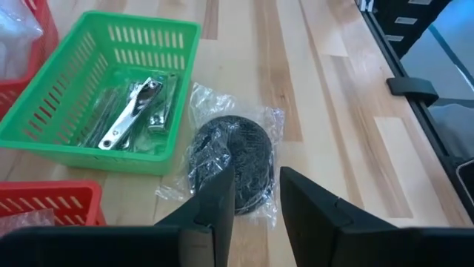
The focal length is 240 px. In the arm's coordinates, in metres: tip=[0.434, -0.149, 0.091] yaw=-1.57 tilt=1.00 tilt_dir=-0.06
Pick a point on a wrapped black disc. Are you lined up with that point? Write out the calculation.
Wrapped black disc: pixel (231, 153)
Spot straight below the gripper: (241, 234)
Error right in the picture ≈ -0.010 m
Error up in the picture ≈ 0.064 m
Picture right, in the arm's axes = (cos(yaw), sin(yaw)) = (cos(-1.57), sin(-1.57)) = (0.001, -1.000)
Picture up, in the arm's axes = (-sin(yaw), cos(yaw)) = (1.000, 0.001)
Move = error right * picture right + error up * picture up = -0.010 * (0.001, -1.000) + 0.064 * (1.000, 0.001) = (0.064, 0.010) m
New position = tip + move = (0.434, -0.149) + (0.064, 0.010) = (0.498, -0.139) m
Distance to move = sqrt(0.064^2 + 0.010^2) = 0.065 m
Lined up (within 0.02 m)? 0.065 >= 0.02, so no
